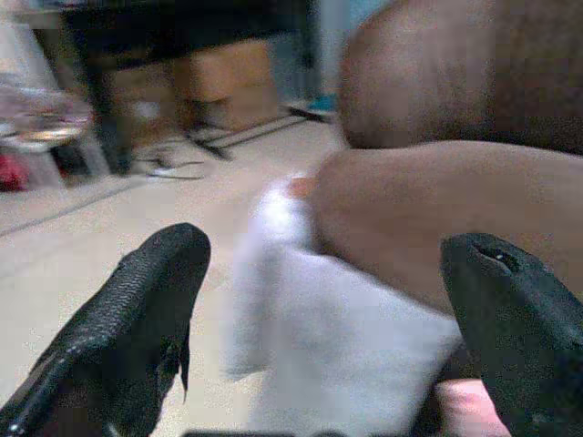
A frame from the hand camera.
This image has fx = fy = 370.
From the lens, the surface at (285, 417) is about 538 mm away.
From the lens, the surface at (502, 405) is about 75 mm away.
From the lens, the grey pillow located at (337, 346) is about 485 mm away.
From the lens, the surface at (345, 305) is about 495 mm away.
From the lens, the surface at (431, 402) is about 472 mm away.
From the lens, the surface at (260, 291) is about 707 mm away.
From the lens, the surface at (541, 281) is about 69 mm away.
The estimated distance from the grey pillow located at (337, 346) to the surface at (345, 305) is 54 mm.
